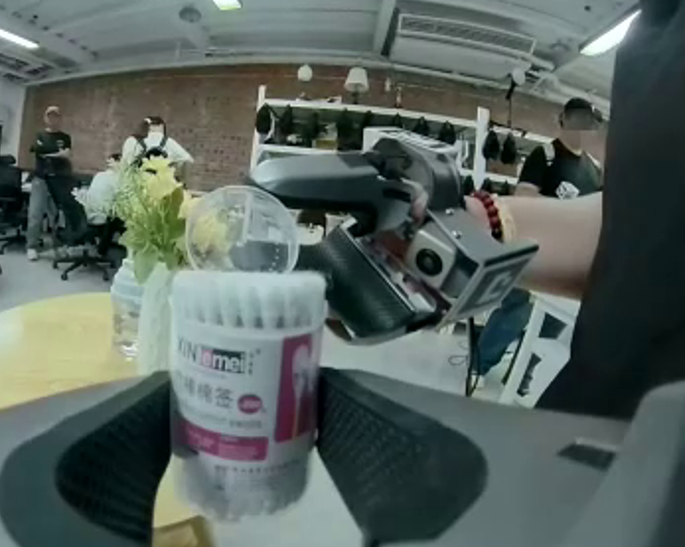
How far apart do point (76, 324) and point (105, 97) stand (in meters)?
4.373

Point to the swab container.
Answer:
(247, 370)

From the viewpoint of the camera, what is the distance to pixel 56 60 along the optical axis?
7.609 ft

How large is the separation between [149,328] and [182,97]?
149.75 inches

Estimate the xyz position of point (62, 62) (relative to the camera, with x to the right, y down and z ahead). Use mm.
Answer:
(-3970, -3190, 2409)

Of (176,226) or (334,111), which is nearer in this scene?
(176,226)

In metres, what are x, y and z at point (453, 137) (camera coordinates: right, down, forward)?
(1.013, -1.131, 2.511)

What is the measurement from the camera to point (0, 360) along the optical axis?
0.256m

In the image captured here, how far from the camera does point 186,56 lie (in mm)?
2749

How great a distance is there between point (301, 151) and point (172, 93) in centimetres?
208.4

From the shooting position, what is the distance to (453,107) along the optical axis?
10.034 feet

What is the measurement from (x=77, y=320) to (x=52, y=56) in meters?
5.164

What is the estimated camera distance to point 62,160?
1912 mm

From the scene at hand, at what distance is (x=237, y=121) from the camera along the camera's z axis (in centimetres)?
301.3

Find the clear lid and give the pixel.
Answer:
[247,230]

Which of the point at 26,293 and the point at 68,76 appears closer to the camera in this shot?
the point at 26,293

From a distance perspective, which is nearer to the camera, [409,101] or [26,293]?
[26,293]

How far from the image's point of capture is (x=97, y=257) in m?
2.447

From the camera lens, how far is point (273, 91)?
296.7 cm
